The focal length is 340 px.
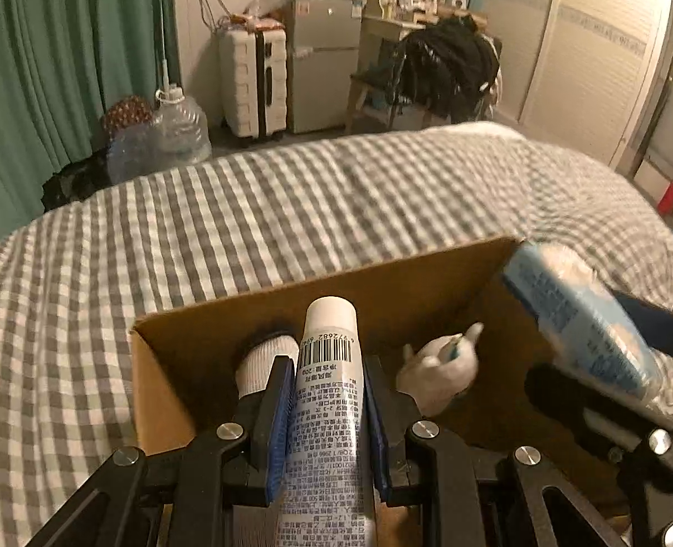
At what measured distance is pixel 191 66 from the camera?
5.195 feet

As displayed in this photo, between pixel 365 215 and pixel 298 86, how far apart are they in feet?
5.305

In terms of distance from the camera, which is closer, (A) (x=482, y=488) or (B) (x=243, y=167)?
(A) (x=482, y=488)

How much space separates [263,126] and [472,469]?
6.128ft

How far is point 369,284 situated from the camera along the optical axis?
0.168 meters

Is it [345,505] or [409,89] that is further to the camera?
[409,89]

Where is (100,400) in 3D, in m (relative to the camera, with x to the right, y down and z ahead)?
(-0.147, 0.079, 0.166)

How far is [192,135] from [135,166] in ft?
1.077

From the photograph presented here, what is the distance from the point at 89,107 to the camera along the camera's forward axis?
1.446 meters

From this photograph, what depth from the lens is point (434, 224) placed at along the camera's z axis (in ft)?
1.053

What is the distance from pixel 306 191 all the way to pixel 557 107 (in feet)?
8.164

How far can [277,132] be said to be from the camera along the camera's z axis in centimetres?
178.6

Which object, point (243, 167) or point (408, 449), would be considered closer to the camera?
point (408, 449)

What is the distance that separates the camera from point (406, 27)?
59.72 inches

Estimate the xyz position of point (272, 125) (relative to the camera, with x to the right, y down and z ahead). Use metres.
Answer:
(-0.338, -0.801, 1.701)

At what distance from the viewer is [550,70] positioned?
1771mm

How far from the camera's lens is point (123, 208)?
28.4cm

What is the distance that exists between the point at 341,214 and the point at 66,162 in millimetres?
2105

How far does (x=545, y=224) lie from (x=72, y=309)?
0.486 metres

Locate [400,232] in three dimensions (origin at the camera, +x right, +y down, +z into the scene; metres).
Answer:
(0.059, -0.038, 0.313)

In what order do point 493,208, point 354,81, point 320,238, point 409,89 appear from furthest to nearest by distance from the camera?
point 354,81 → point 409,89 → point 493,208 → point 320,238

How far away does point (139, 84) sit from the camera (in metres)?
1.570

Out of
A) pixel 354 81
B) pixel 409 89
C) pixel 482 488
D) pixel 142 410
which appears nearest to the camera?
pixel 482 488
